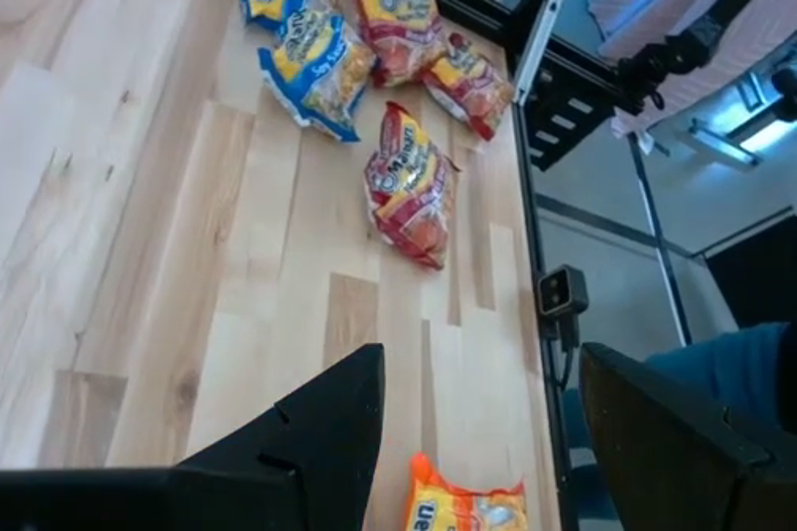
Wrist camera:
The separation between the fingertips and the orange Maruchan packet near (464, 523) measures 31.6cm.
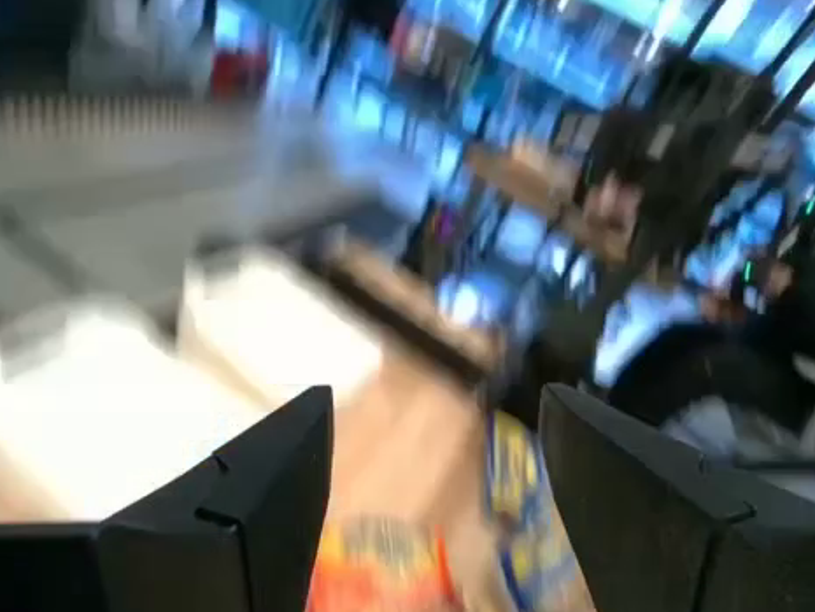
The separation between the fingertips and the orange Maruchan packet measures 38.5cm.
